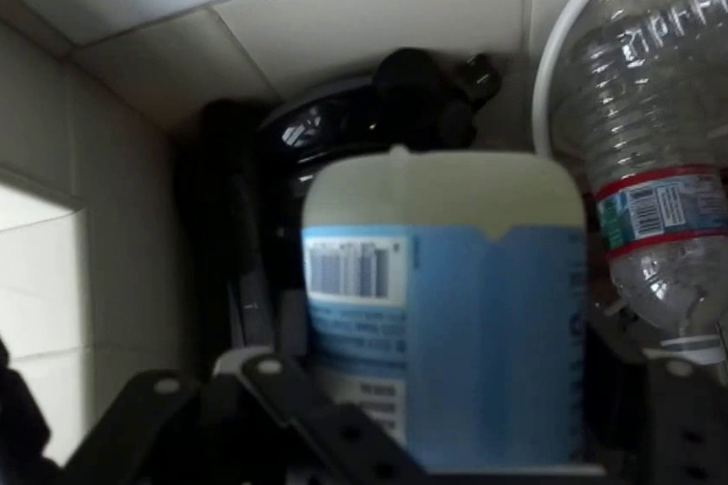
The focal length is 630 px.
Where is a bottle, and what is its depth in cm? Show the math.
Pixel: (445, 234)
Edge pixels: (309, 309), (583, 309)
Size in the image = 583 - 309 = 274 px
Actual size ≈ 5.8 cm
Distance = focal length * actual size / size in the image = 630 * 5.8 / 274 = 13.3 cm
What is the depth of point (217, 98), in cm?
39.2
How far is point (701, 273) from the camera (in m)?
0.326
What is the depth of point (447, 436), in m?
0.125
